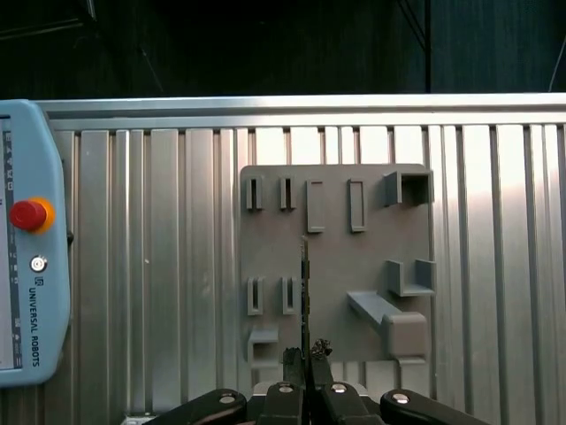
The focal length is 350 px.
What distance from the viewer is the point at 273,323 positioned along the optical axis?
0.383m

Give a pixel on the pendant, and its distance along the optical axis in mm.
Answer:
(31, 266), 351 mm

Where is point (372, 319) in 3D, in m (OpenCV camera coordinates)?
(0.075, 0.084, 0.288)

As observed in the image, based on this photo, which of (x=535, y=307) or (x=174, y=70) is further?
(x=174, y=70)

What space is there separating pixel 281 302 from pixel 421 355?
169mm

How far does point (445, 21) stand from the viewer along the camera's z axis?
1.266 metres

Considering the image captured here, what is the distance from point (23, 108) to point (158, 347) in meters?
0.289

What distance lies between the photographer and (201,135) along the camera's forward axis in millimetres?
395

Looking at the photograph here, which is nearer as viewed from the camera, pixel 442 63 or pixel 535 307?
pixel 535 307

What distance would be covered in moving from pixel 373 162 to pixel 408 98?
84 millimetres

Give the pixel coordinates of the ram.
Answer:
[306,283]

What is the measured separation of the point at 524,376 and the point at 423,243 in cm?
18.9

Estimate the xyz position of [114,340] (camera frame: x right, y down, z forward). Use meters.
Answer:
(-0.185, 0.137, 0.386)

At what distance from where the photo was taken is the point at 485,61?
1260 millimetres

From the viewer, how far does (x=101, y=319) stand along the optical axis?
386 mm

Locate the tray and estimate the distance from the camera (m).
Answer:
(336,266), 0.385 m

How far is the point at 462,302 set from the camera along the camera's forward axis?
0.390 metres

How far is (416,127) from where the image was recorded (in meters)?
0.399

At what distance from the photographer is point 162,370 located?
38.5 centimetres
